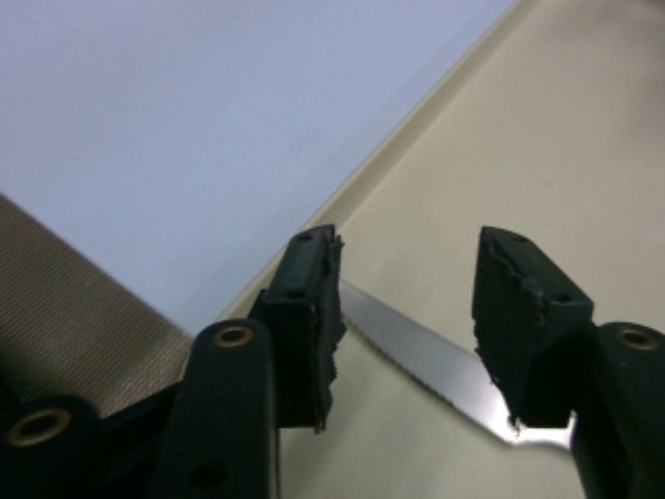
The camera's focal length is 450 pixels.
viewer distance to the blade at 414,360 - 6.4 inches
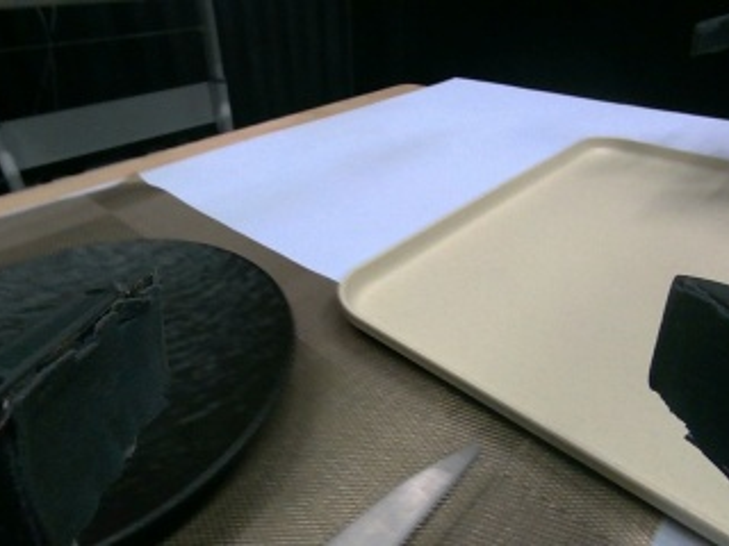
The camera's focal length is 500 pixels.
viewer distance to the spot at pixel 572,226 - 14.0 inches
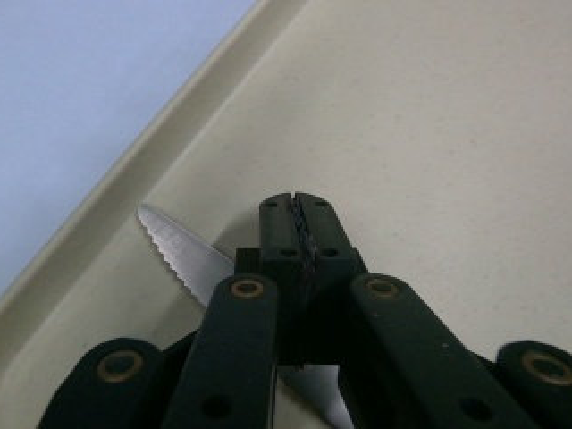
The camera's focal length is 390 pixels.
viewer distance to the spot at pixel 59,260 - 3.8 inches
